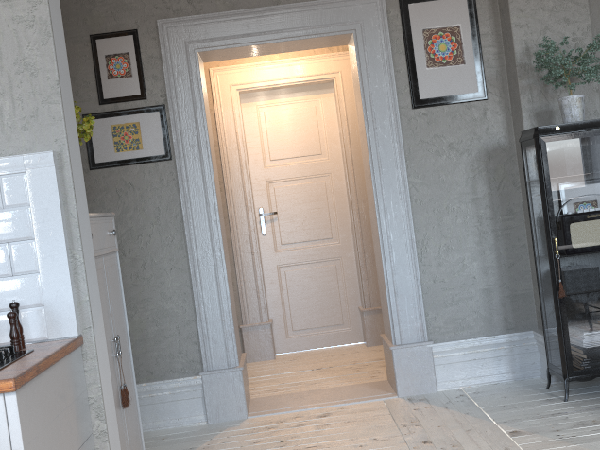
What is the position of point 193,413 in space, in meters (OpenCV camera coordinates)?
(-0.64, 1.12, 4.99)

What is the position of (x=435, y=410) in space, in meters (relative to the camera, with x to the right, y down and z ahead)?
(0.74, 1.02, 4.59)

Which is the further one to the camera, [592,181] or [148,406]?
[148,406]

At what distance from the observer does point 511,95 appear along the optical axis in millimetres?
4973

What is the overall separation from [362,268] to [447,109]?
213cm

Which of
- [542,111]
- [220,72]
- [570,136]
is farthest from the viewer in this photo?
[220,72]

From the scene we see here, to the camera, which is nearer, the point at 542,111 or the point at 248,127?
the point at 542,111

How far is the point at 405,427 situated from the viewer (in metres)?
4.32

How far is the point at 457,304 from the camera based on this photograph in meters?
5.03

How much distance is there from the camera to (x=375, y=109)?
16.3 ft

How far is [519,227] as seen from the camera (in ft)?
16.5

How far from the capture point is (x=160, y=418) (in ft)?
16.4

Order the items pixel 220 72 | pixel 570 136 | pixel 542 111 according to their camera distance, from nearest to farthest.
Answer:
pixel 570 136
pixel 542 111
pixel 220 72

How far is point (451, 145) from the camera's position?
5.01 meters

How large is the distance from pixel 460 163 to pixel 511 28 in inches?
32.5

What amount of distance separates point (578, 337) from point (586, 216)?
2.13 ft

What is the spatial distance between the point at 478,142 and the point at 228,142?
95.2 inches

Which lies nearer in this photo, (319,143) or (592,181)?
(592,181)

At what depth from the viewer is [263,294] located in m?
6.81

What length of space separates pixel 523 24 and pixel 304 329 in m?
3.23

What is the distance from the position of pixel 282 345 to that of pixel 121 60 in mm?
2979

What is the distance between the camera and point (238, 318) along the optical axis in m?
6.81

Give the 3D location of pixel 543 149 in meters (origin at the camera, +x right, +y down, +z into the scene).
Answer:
(1.29, -0.40, 4.40)
